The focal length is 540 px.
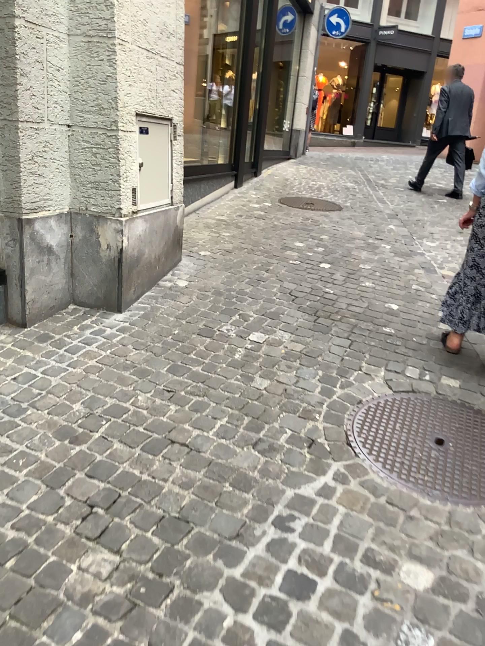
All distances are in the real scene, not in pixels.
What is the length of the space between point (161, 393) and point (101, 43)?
1.81 meters

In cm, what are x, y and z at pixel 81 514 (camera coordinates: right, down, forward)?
(-50, 62, 167)

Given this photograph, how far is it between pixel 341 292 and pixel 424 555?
7.03 feet

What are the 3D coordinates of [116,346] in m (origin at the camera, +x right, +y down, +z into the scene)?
(-0.63, 0.15, 2.71)

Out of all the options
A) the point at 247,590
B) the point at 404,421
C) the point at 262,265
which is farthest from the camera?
the point at 262,265

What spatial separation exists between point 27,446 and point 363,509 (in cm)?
122

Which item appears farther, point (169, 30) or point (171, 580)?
point (169, 30)

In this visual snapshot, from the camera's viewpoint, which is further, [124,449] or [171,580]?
[124,449]

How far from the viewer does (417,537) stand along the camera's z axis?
1.67m

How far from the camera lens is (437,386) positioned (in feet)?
8.40

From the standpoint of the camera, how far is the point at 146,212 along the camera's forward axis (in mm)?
3109

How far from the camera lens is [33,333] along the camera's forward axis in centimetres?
277

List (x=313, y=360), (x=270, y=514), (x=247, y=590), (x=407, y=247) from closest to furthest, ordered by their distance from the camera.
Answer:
(x=247, y=590) < (x=270, y=514) < (x=313, y=360) < (x=407, y=247)

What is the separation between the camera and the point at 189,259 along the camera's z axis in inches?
156

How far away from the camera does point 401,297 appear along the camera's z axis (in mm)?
3570

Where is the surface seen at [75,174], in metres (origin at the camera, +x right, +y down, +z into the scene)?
(-0.88, -0.76, 2.85)

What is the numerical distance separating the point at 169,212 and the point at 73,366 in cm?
134

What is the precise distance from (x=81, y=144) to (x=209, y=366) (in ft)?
4.43

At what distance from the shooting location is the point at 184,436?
208cm

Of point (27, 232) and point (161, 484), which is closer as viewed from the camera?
point (161, 484)

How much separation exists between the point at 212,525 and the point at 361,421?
0.85m

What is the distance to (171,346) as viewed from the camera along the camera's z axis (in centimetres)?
275

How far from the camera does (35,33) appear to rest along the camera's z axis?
250 cm
